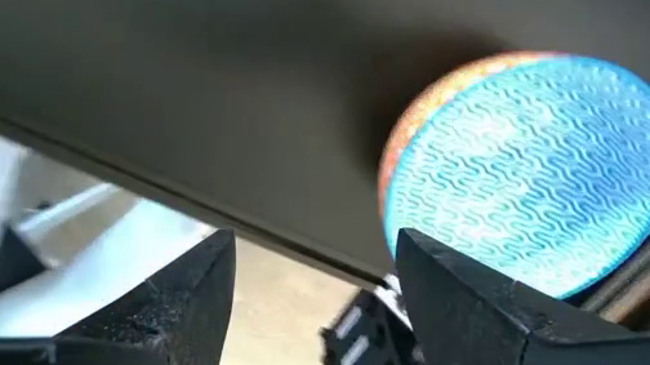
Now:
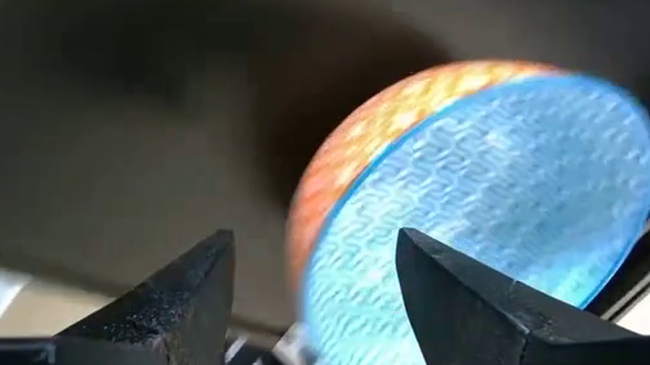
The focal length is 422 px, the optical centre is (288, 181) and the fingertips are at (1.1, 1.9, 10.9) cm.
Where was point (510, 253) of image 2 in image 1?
[570, 212]
